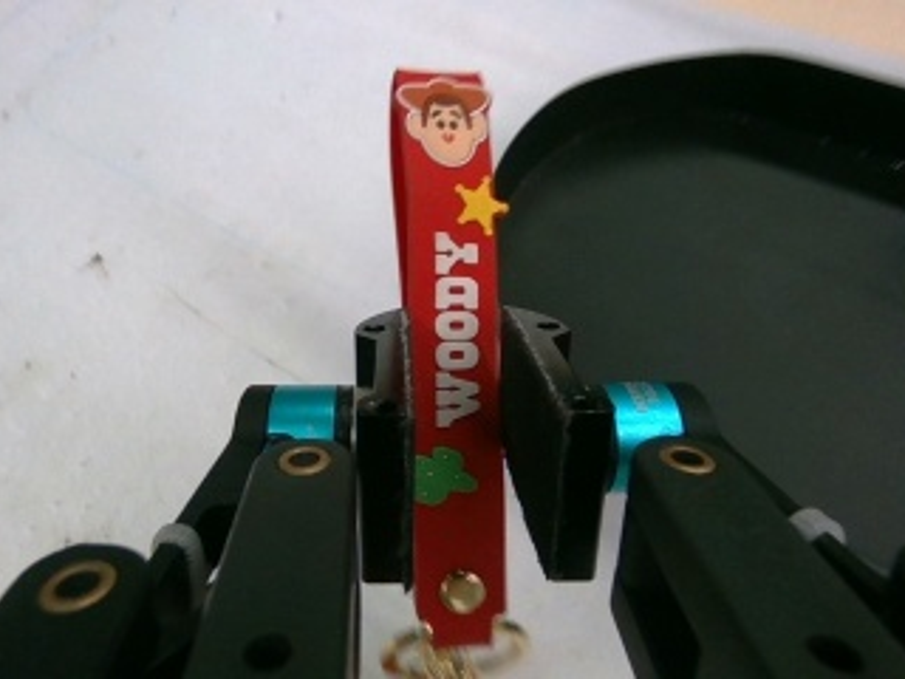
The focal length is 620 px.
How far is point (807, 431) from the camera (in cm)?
18.7
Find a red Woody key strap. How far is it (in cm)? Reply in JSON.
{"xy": [448, 207], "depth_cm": 9.6}
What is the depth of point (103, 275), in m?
0.250
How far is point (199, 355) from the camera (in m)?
0.227
